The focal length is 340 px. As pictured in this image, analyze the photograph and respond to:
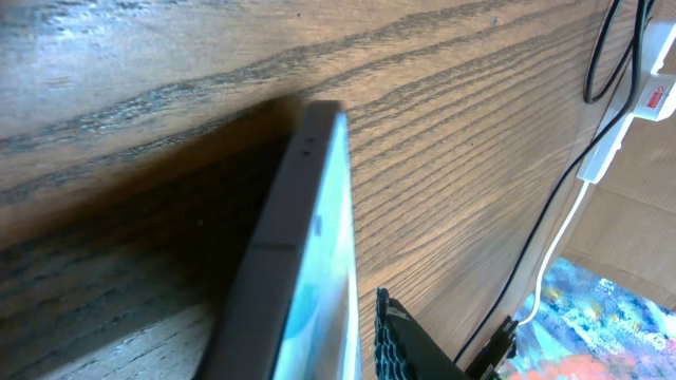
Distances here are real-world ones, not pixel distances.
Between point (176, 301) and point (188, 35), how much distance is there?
6.1 cm

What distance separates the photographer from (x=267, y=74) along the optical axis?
77 millimetres

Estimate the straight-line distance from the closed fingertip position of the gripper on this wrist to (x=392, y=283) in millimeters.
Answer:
85

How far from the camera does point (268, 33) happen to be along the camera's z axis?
7.3 cm

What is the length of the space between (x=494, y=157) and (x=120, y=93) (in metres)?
0.199

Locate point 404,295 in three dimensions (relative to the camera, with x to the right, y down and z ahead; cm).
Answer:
(3.6, 5.9, 19.3)

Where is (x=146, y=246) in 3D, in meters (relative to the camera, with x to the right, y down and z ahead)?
(-0.041, 0.012, 0.072)

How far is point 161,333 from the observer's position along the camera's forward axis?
85mm

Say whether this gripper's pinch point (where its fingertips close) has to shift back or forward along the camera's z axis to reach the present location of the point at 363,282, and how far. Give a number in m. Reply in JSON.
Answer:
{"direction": "forward", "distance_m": 0.057}

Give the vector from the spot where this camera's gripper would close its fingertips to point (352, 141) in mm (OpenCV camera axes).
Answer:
(5, -49, 11)

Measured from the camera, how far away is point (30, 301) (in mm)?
61

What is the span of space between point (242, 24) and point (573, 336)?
1213 millimetres

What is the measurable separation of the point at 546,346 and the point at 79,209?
49.83 inches

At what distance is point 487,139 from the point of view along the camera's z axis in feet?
0.611

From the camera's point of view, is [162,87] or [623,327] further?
[623,327]

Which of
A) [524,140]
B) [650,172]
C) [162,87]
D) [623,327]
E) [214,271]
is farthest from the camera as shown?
[623,327]

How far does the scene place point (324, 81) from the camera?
0.089m

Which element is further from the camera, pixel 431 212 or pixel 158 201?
pixel 431 212

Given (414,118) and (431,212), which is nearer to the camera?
(414,118)

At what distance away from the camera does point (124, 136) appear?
0.201 feet

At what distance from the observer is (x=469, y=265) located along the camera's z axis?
0.269 m

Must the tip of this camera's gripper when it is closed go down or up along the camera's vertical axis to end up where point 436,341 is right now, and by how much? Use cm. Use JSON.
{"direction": "down", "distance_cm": 9.9}

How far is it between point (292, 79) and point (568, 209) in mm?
600

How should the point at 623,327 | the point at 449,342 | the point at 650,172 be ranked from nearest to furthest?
the point at 449,342, the point at 650,172, the point at 623,327

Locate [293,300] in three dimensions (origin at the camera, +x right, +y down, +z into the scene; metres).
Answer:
(-0.006, 0.014, 0.043)

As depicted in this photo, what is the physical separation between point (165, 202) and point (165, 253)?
13mm

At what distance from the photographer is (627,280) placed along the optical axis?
32.44 inches
